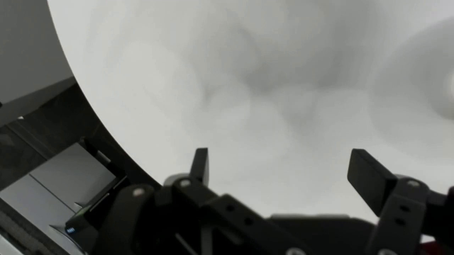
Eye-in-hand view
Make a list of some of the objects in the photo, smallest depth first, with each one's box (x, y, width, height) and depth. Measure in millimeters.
- gray cabinet: [0, 0, 75, 126], 898 mm
- black electronic device: [65, 176, 66, 77], 1222 mm

